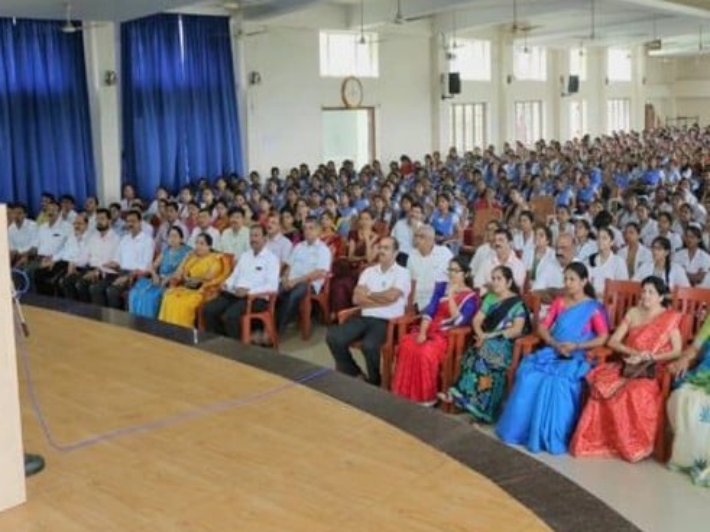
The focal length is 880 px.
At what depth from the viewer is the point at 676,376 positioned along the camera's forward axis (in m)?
4.21

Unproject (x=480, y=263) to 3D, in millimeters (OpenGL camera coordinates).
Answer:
(835, 17, -5934)

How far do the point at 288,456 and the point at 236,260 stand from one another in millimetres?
3555

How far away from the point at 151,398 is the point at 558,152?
11850 mm

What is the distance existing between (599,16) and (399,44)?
3653mm

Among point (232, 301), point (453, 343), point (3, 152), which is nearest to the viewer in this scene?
point (453, 343)

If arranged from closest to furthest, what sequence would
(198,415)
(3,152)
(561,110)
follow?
(198,415) → (3,152) → (561,110)

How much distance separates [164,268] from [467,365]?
9.24 ft

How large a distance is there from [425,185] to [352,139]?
17.5 ft

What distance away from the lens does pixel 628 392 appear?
13.5 ft

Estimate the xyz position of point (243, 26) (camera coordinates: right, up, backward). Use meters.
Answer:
(-1.54, 3.31, -11.96)

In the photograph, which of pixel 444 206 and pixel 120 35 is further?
pixel 120 35

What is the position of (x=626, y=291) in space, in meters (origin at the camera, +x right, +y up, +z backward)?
(1.53, -0.14, -5.08)

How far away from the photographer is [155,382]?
11.9 ft

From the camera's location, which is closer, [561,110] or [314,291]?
[314,291]

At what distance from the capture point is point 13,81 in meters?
9.38

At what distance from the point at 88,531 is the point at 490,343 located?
108 inches

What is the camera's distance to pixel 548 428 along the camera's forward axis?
4.26 metres

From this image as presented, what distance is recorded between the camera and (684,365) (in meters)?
4.23

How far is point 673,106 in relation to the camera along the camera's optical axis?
26861 millimetres

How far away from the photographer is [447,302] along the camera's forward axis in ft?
16.3

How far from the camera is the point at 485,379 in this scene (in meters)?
4.61

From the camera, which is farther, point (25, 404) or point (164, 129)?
point (164, 129)
